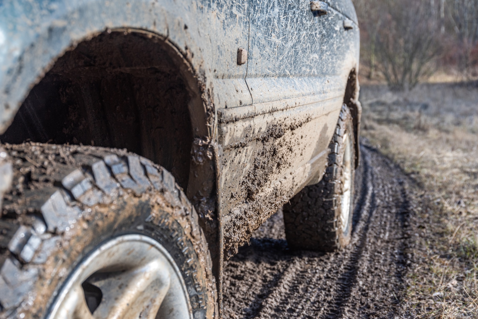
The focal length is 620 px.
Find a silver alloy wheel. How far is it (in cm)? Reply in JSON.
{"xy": [346, 184], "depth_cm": 313.9}
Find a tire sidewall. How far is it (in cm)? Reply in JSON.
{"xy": [350, 226], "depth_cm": 324.4}
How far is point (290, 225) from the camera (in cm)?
306.8
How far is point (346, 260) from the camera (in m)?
3.023
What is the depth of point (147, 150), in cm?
205.3
